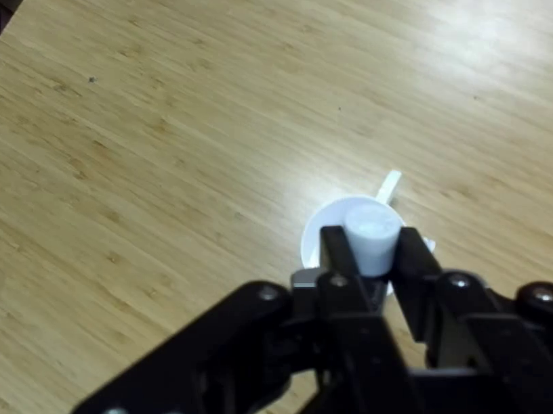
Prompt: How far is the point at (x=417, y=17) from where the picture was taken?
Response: 43.4 cm

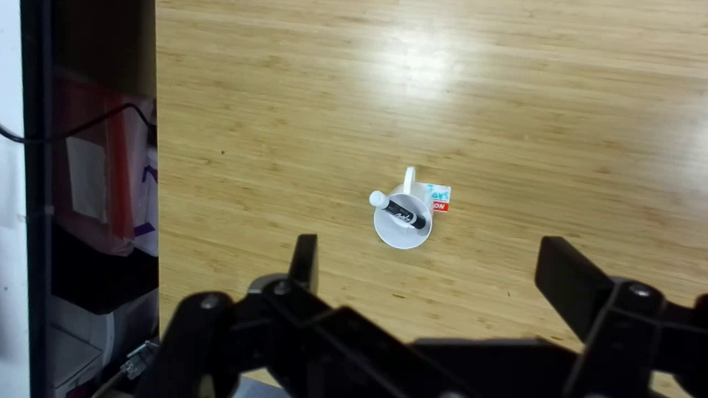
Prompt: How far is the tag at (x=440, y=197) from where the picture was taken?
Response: 57.0 cm

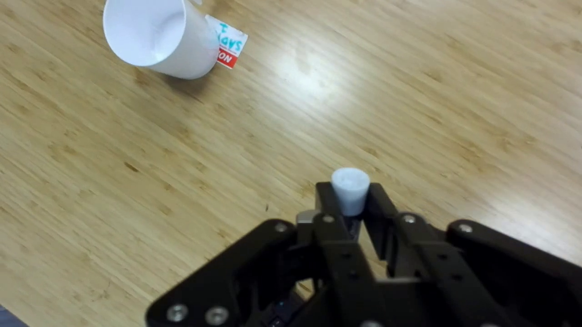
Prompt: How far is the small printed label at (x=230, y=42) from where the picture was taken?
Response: 33.9 cm

